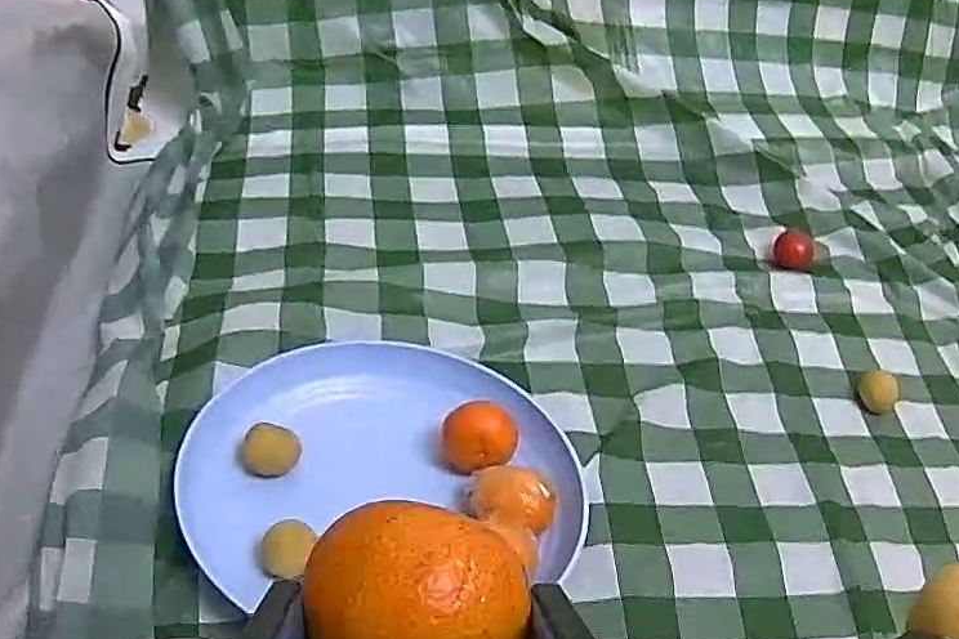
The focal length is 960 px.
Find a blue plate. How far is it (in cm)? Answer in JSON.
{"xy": [347, 403], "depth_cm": 51.0}
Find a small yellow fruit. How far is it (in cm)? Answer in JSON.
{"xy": [878, 391], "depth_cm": 54.6}
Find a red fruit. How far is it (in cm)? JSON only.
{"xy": [794, 249], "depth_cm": 63.4}
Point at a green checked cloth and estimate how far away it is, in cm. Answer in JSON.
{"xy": [708, 30], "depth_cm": 77.2}
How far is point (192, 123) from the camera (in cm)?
68.0
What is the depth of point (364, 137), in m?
0.717
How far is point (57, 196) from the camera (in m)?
0.537
